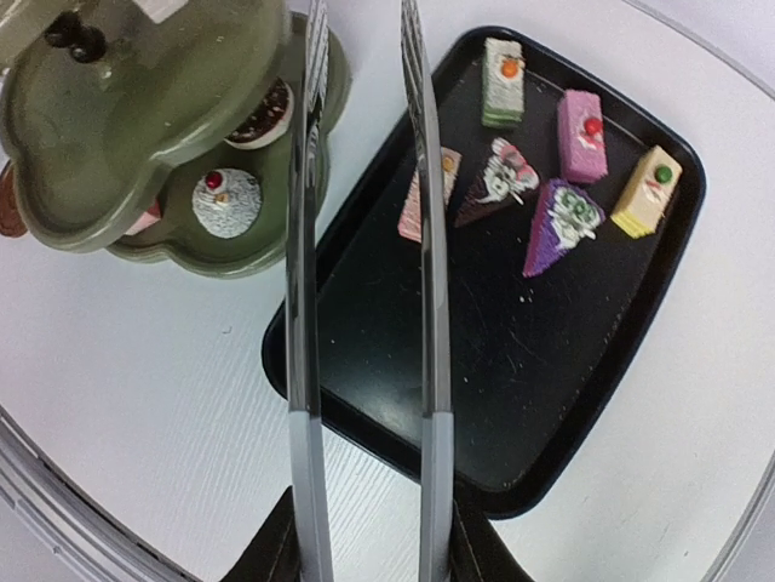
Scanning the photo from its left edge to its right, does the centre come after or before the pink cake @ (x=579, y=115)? before
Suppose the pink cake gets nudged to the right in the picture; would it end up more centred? no
